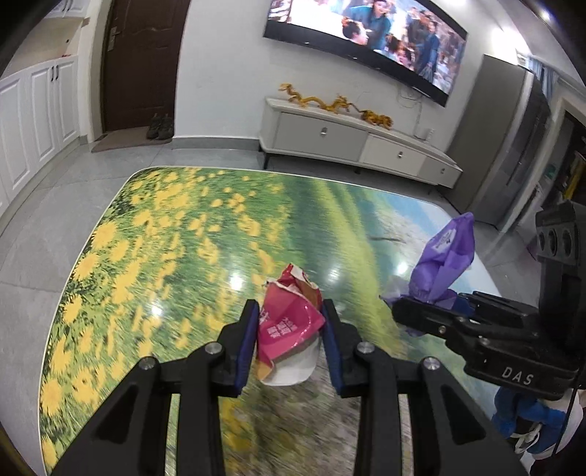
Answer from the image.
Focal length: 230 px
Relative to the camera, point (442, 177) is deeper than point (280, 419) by 150.7 centimetres.
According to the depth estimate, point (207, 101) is 116.2 centimetres from the camera.
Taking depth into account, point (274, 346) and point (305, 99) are 143.5 centimetres apart.
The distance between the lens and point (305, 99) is 116.5 centimetres.
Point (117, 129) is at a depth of 146.9 centimetres.
